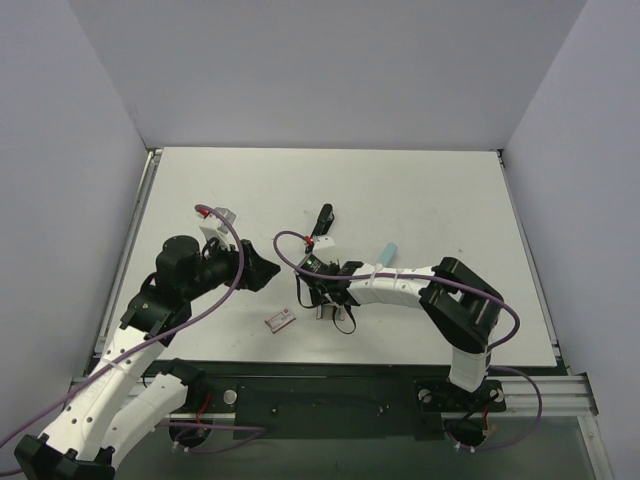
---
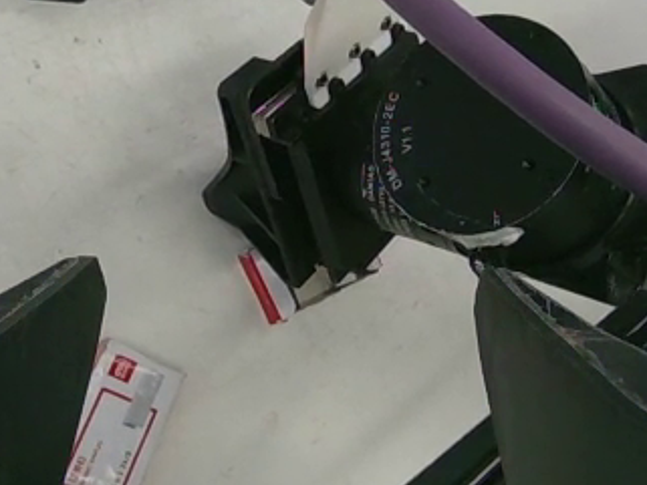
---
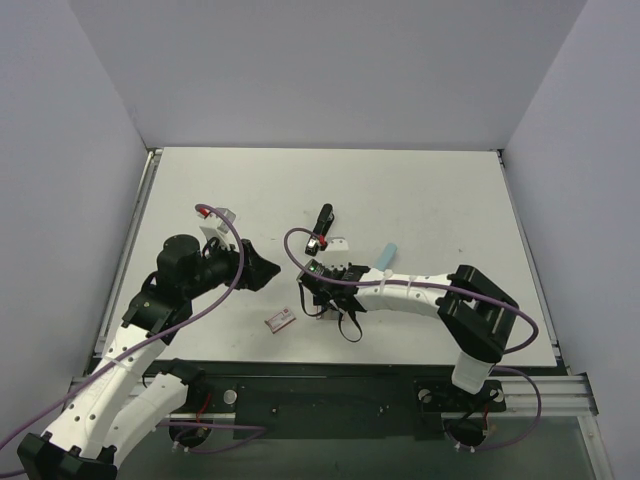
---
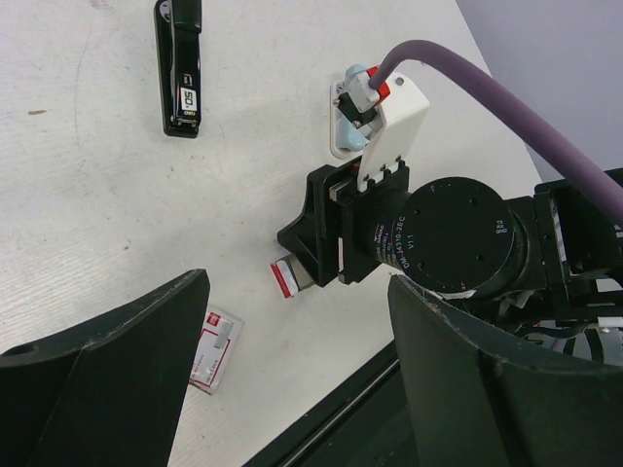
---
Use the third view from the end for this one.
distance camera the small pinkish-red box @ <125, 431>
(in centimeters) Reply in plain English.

About 33.9 centimetres.

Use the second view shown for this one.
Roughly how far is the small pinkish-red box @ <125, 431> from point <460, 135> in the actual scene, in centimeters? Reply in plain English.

roughly 21.6 centimetres

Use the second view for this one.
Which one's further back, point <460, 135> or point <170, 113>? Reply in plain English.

Looks like point <170, 113>.

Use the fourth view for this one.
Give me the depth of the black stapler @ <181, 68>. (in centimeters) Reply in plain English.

Estimated at 34.0 centimetres.

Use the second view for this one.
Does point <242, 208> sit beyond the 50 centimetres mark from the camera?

no

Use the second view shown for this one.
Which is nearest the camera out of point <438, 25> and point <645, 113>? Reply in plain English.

Point <438, 25> is nearer the lens.

